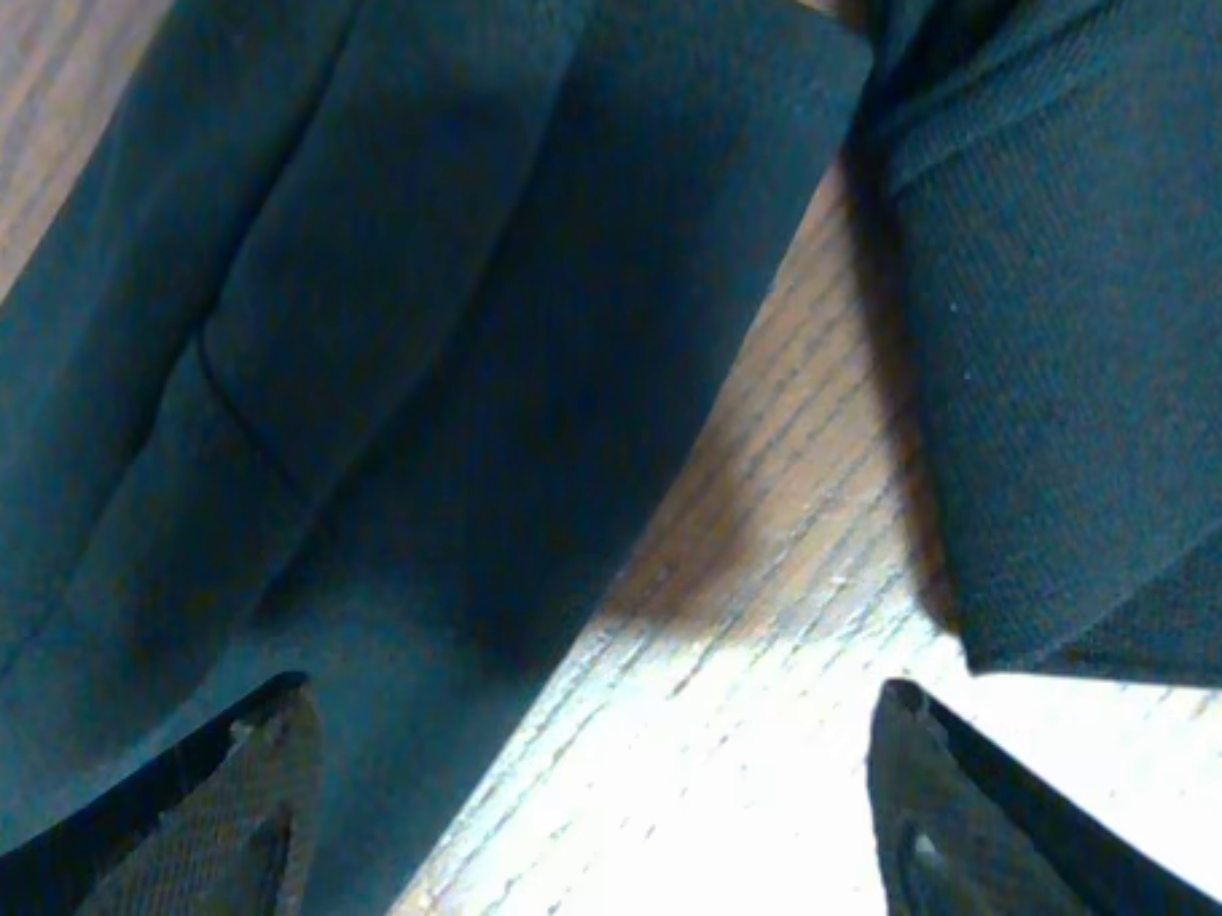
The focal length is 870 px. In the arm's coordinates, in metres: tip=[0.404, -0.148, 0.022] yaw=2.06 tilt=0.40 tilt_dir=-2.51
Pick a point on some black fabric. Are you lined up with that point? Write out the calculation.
Black fabric: pixel (1161, 135)
Where the gripper would land: (608, 662)
Offset right in the image ≈ 0.067 m
Offset up in the image ≈ 0.070 m
Image right, in the arm's axes = (cos(yaw), sin(yaw)) = (cos(2.06), sin(2.06)) = (-0.470, 0.883)
Image up, in the arm's axes = (-sin(yaw), cos(yaw)) = (-0.883, -0.470)
Move = offset right × image right + offset up × image up = 0.067 × (-0.470, 0.883) + 0.070 × (-0.883, -0.470) = (-0.093, 0.026) m
Target = tip + move = (0.404, -0.148) + (-0.093, 0.026) = (0.311, -0.122) m
Length of the move = √((-0.093)² + 0.026²) = 0.097 m
Lined up (within 0.02 m)? 0.097 ≥ 0.02, so no
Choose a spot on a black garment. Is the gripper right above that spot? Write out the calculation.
Black garment: pixel (302, 447)
Where the gripper would land: (608, 662)
Offset right in the image ≈ -0.043 m
Offset up in the image ≈ 0.031 m
Image right, in the arm's axes = (cos(yaw), sin(yaw)) = (cos(2.06), sin(2.06)) = (-0.470, 0.883)
Image up, in the arm's axes = (-sin(yaw), cos(yaw)) = (-0.883, -0.470)
Move = offset right × image right + offset up × image up = -0.043 × (-0.470, 0.883) + 0.031 × (-0.883, -0.470) = (-0.007, -0.053) m
Target = tip + move = (0.404, -0.148) + (-0.007, -0.053) = (0.397, -0.201) m
Length of the move = √((-0.007)² + (-0.053)²) = 0.053 m
Lined up (within 0.02 m)? 0.053 ≥ 0.02, so no
